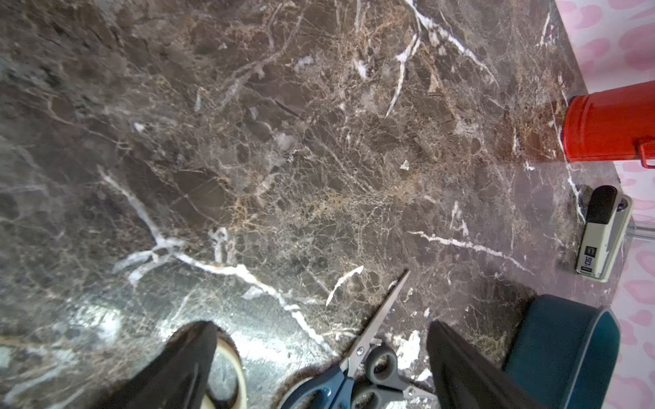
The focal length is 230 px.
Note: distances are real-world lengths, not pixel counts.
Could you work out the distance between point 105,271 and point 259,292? 8.2 centimetres
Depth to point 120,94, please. 11.3 centimetres
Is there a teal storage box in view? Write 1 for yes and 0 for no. 1
